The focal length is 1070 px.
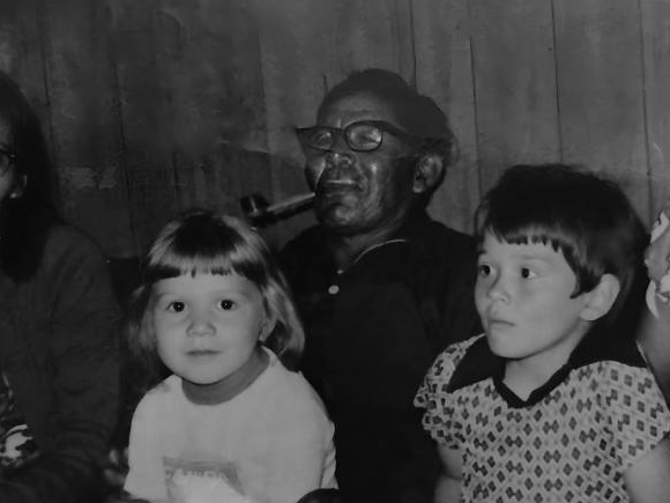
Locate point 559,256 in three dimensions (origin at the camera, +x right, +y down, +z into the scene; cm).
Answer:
(27, 1, 130)

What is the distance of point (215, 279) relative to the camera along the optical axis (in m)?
1.51

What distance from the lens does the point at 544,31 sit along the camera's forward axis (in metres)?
1.62

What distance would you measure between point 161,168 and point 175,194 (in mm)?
55

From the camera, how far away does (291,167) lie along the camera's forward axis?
1909mm

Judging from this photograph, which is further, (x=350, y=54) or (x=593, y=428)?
(x=350, y=54)

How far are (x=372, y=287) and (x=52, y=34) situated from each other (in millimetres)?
806

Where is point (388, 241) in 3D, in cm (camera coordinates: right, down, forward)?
(9, -2, 174)

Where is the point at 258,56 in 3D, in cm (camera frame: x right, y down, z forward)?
(-13, -34, 188)

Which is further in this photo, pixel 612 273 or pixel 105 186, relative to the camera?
pixel 105 186

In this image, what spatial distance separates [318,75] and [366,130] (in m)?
0.16

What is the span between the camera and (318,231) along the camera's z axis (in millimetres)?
1817

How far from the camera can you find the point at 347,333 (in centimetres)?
169

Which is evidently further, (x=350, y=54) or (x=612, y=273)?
(x=350, y=54)

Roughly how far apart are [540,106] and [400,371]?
46 centimetres

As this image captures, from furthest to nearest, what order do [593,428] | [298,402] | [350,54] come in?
1. [350,54]
2. [298,402]
3. [593,428]

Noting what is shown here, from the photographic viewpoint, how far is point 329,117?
1.79 m

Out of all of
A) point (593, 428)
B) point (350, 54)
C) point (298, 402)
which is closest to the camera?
point (593, 428)

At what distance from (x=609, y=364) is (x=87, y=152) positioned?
3.79ft

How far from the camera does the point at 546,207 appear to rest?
130 cm

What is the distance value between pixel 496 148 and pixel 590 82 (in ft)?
0.63

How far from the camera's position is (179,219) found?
156cm

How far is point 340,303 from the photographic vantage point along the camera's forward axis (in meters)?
1.72
